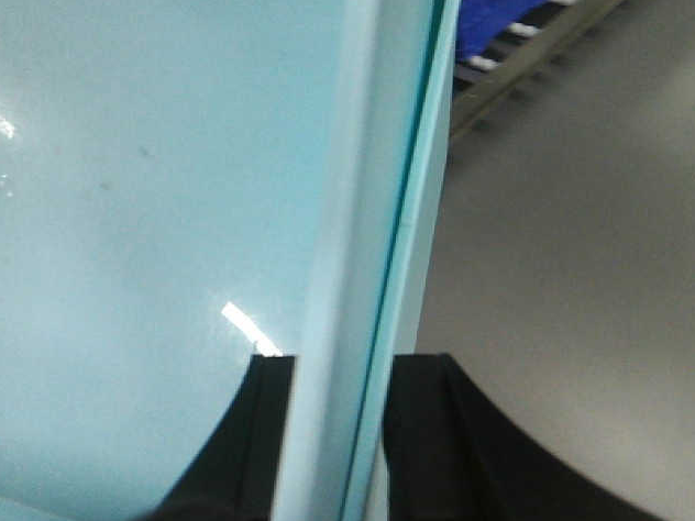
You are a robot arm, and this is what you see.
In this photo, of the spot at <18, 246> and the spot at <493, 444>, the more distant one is the spot at <18, 246>.
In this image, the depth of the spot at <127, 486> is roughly 19.7cm.
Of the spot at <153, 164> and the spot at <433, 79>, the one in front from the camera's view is the spot at <433, 79>.
